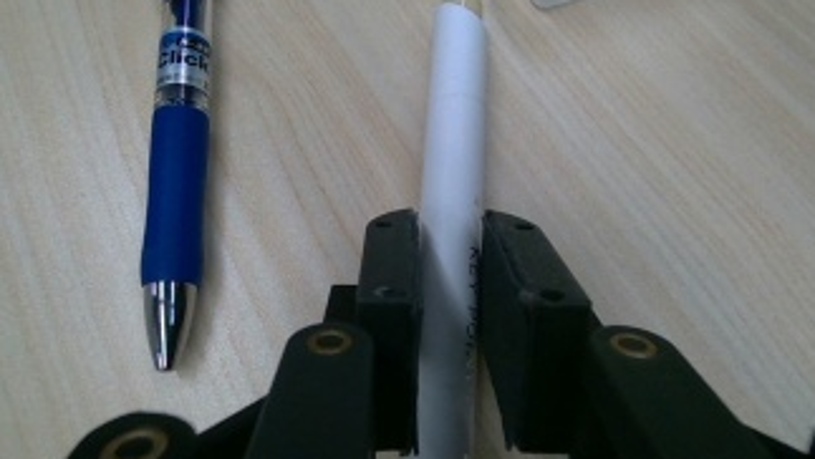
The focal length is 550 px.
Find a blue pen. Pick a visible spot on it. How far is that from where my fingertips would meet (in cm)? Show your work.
Where the fingertips would meet: pixel (436, 246), depth: about 11.2 cm
Blue pen: pixel (172, 250), depth: about 10.9 cm
Ahead = object depth - fingertip depth = 10.9 - 11.2 = -0.3 cm
Right of the fingertips: about -5.3 cm
Down from the fingertips: about 0.1 cm
Distance = sqrt(ahead^2 + right^2 + down^2) = sqrt((-0.3)^2 + (-5.3)^2 + 0.1^2) = 5.3 cm
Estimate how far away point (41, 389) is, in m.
0.11
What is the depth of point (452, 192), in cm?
9.2
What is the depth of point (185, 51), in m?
0.12
